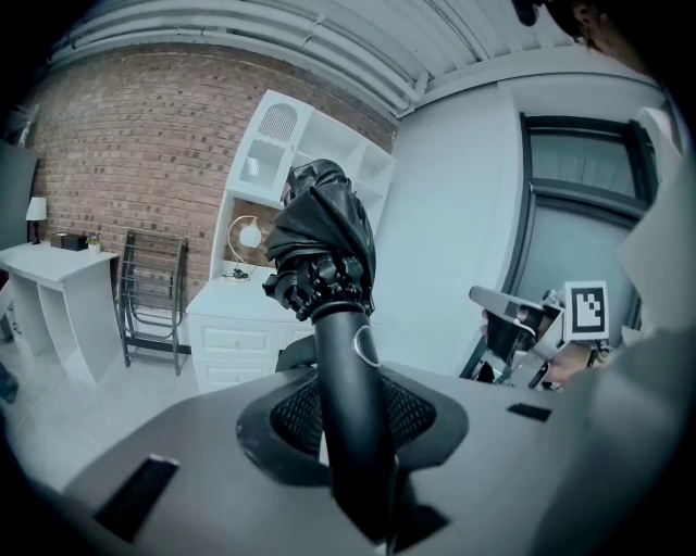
need distance the white desk at (234, 303) to the bunched canopy at (321, 244)
(Unit: cm) Roughly is fine.
77 cm.
In this picture, how far from the camera is the bunched canopy at (321, 244)? (Unit: cm) Roughly is fine.
11 cm.
Answer this for the image: the spot at pixel (211, 204) closer to the camera than the white desk at (234, 303)?
No.
Is it the case that the spot at pixel (309, 215) lies farther from the camera than the spot at pixel (399, 313)?
No.
need distance the spot at pixel (239, 346) to the spot at pixel (417, 197)
(Unit: cm) Roughly is fine.
148 cm.
Is the spot at pixel (417, 197) less than 200 cm out from the lens?
Yes.
If you measured from the camera, would the spot at pixel (222, 158) or the spot at pixel (327, 333) be closer?
The spot at pixel (327, 333).
